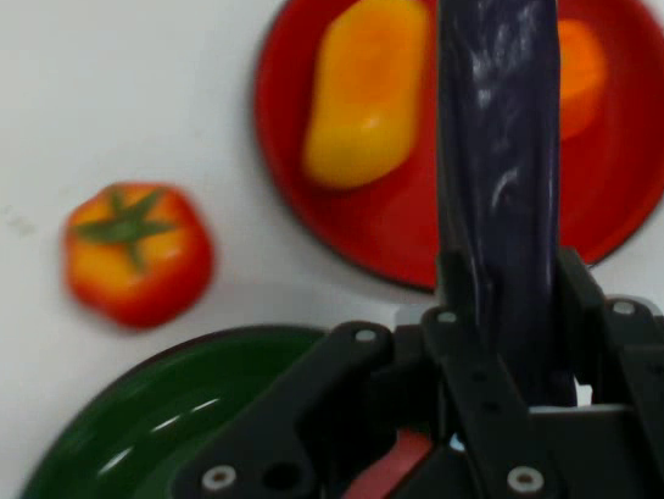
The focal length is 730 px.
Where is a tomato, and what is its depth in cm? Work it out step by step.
Position in the image: (138, 250)
Opposite edges: (138, 183), (138, 328)
Span in the image = 328 - 183 = 145 px
Actual span ≈ 7.9 cm
Depth = focal length × actual span / span in the image = 730 × 7.9 / 145 = 39.8 cm
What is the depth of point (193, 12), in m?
0.48
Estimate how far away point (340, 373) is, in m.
0.13
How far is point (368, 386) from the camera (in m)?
0.14
